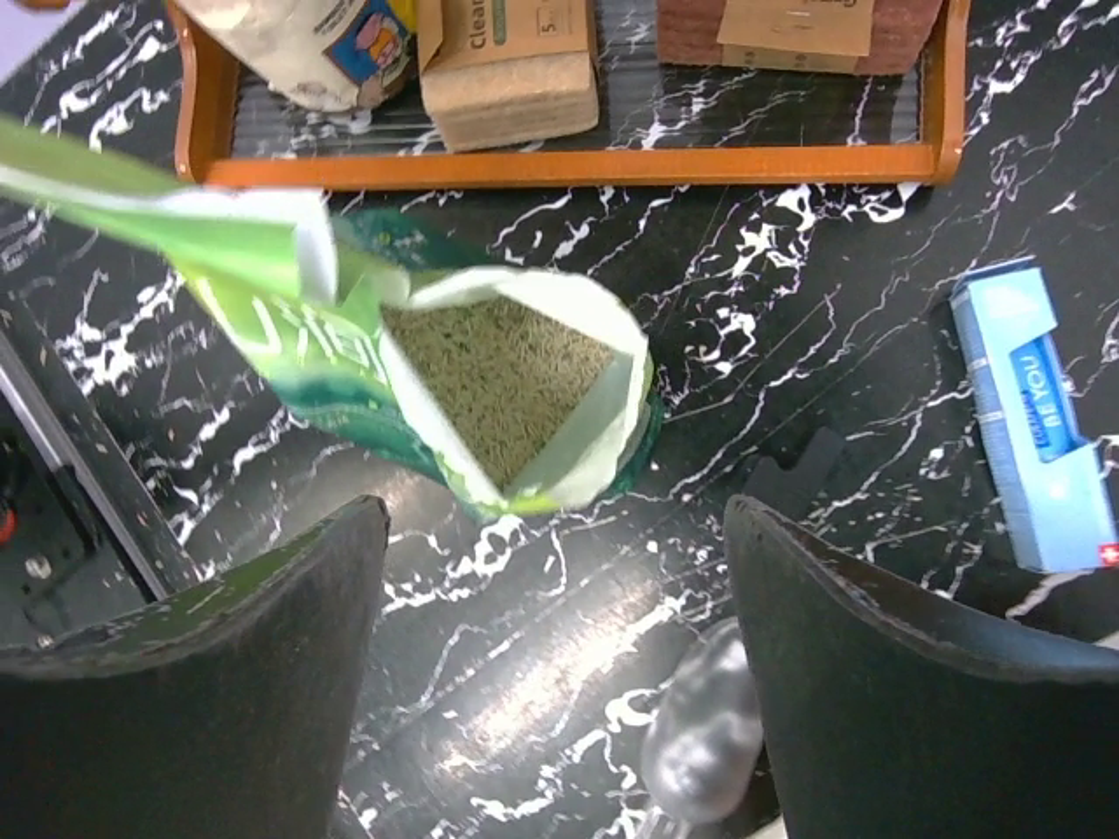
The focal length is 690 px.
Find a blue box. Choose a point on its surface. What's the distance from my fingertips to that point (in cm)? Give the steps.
Where the fingertips would meet: pixel (558, 516), depth: about 14.9 cm
Blue box: pixel (1046, 472), depth: about 35.5 cm
Ahead = object depth - fingertip depth = 35.5 - 14.9 = 20.6 cm
Right of the fingertips: about 25.3 cm
Down from the fingertips: about 0.5 cm
Straight-line distance = sqrt(ahead^2 + right^2 + down^2) = sqrt(20.6^2 + 25.3^2 + 0.5^2) = 32.6 cm
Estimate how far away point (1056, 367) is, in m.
0.37
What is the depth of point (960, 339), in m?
0.39
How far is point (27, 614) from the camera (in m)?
0.49
